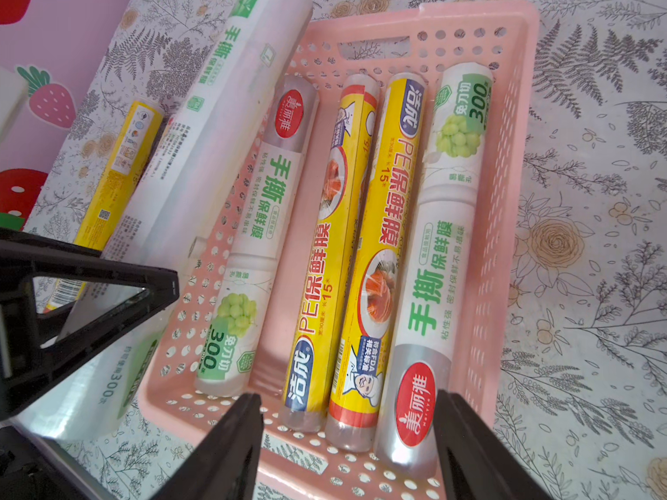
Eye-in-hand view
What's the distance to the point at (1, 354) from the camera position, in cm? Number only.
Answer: 11.7
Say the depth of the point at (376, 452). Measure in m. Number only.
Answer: 0.218
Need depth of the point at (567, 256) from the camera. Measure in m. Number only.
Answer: 0.231
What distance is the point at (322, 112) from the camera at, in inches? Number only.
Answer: 13.6
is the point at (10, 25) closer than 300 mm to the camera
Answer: no
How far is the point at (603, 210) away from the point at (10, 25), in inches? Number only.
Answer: 31.8
